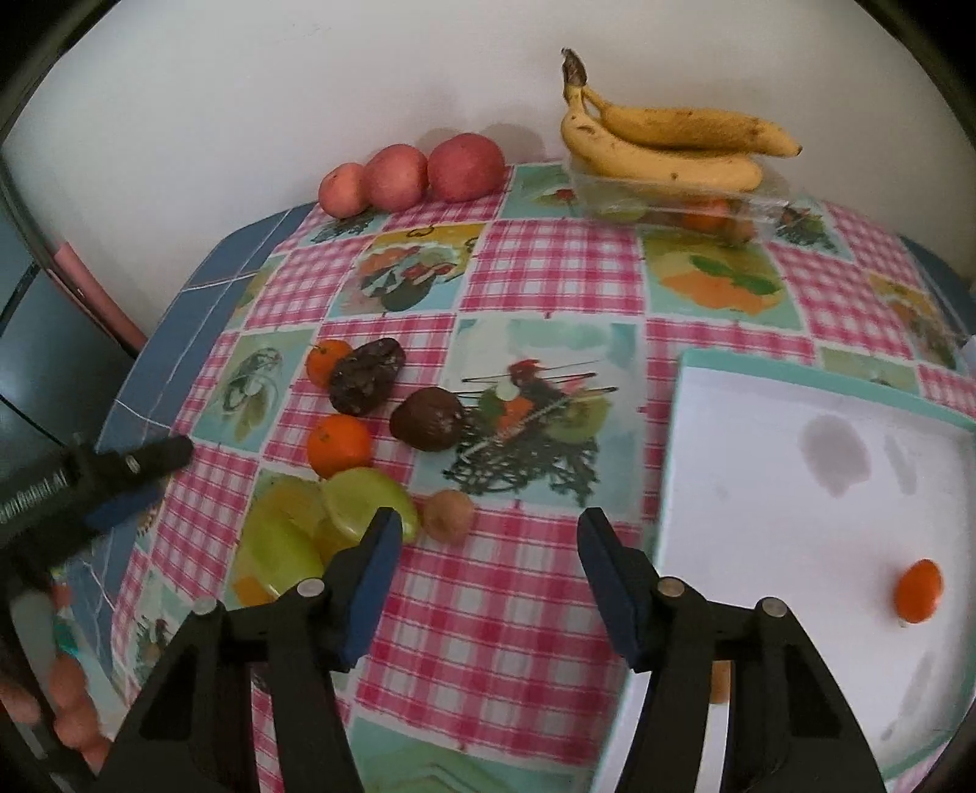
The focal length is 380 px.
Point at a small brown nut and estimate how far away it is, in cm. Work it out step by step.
Pixel: (449, 510)
Opposite edges: (440, 541), (456, 490)
Span in the image = sqrt((456 - 440)^2 + (541 - 490)^2) = 53 px
Actual span: about 2.5 cm
Depth = focal length * actual span / span in the image = 380 * 2.5 / 53 = 17.9 cm
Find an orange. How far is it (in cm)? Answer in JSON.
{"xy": [340, 441], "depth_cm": 19.0}
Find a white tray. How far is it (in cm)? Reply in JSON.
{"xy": [778, 494], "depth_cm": 14.6}
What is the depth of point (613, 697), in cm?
12.7
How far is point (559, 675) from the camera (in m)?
0.139
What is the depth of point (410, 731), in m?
0.135
